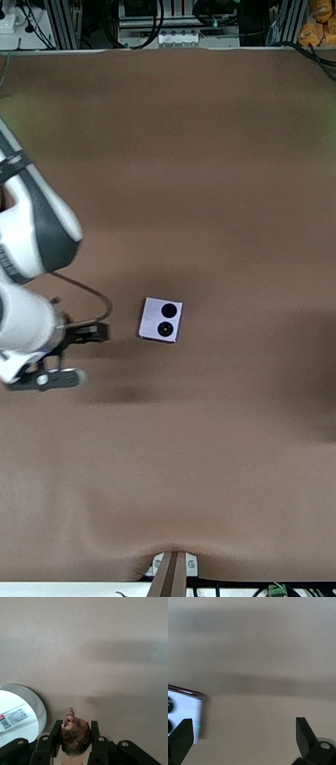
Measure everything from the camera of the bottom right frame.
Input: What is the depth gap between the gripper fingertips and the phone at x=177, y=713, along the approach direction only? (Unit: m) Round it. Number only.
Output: 0.10
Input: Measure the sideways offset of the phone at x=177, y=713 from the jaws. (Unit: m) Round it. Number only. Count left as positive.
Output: 0.11
